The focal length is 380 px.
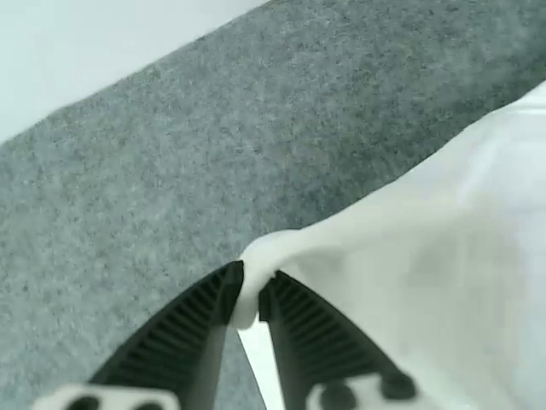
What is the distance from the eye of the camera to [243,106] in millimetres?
273

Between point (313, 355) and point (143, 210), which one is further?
point (143, 210)

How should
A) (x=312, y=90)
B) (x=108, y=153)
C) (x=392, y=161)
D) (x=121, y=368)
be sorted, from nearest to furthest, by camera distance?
(x=121, y=368) < (x=392, y=161) < (x=312, y=90) < (x=108, y=153)

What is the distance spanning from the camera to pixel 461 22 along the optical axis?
0.808 ft

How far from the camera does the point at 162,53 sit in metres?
0.304

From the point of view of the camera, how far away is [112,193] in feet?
0.939

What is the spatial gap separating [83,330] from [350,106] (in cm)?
23.7

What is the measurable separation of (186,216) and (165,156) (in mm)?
49

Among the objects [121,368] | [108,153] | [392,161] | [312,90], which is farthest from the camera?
[108,153]

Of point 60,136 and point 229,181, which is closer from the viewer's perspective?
point 229,181

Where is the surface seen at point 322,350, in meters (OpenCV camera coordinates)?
(0.012, 0.034, 0.091)

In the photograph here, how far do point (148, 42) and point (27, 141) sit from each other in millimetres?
131

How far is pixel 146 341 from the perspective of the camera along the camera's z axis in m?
0.090

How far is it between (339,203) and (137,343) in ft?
0.565

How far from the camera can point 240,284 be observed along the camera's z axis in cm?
12.2

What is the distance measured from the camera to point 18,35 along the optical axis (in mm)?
249

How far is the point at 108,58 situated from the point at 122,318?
0.632 ft

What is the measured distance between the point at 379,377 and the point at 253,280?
0.056 metres

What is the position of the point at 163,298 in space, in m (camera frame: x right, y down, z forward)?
(-0.072, 0.062, 0.257)

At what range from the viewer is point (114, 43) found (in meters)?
0.286

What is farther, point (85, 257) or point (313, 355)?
point (85, 257)

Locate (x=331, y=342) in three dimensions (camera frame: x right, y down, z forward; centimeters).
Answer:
(1.4, 3.3, 9.2)

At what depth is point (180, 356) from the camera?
3.47 inches
